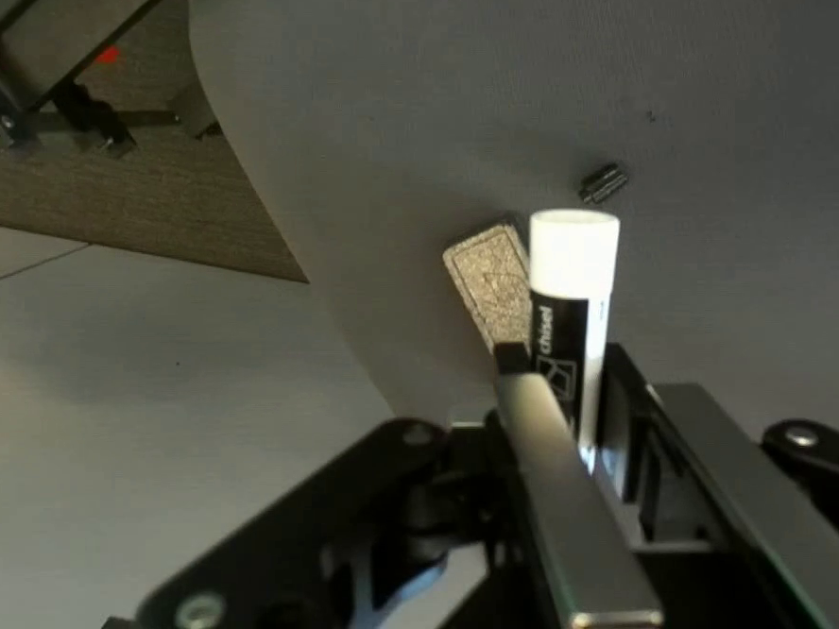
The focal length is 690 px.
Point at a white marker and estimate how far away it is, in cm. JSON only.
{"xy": [573, 233], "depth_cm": 13.9}
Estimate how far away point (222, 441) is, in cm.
73.5
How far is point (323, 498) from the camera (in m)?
0.099
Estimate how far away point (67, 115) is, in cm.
49.5
